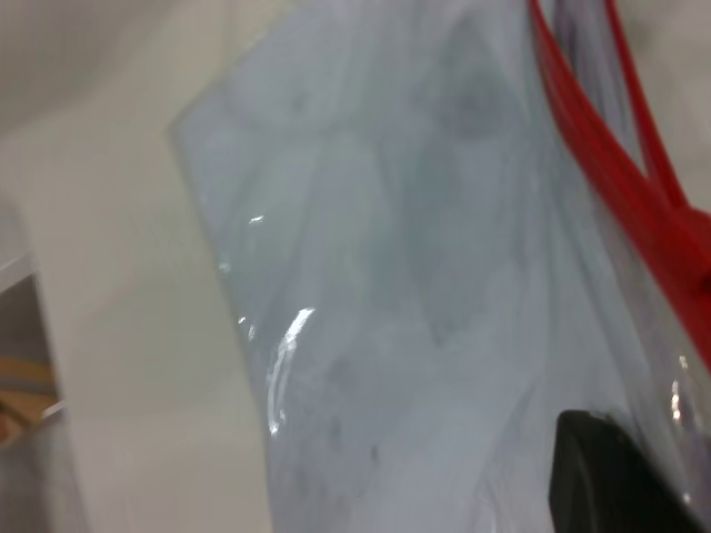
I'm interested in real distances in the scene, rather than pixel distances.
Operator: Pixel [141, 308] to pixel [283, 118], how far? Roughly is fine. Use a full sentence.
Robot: In the real scene, pixel [141, 308] and pixel [283, 118] are separated by 0.13 m, point to point.
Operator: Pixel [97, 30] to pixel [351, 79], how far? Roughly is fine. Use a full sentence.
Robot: In the real scene, pixel [97, 30] and pixel [351, 79] are separated by 0.19 m, point to point.
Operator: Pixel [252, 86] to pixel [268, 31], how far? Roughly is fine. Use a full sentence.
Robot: In the real scene, pixel [252, 86] and pixel [268, 31] are separated by 0.03 m, point to point.
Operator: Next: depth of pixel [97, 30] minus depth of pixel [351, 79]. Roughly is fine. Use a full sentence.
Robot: Seen from the camera, pixel [97, 30] lies further off than pixel [351, 79] by about 0.09 m.
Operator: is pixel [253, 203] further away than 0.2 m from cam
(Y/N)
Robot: Y.
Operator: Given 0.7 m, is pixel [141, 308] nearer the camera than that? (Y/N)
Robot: Y.
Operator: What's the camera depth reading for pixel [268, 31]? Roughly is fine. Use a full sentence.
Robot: Pixel [268, 31] appears at a camera distance of 0.37 m.
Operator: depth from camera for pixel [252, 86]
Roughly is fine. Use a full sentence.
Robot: The photo places pixel [252, 86] at a depth of 0.37 m.
